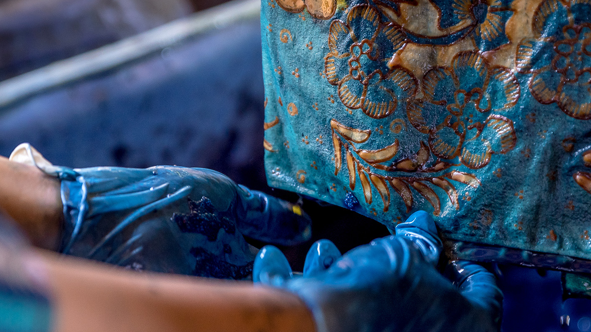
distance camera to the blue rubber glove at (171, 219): 23 inches
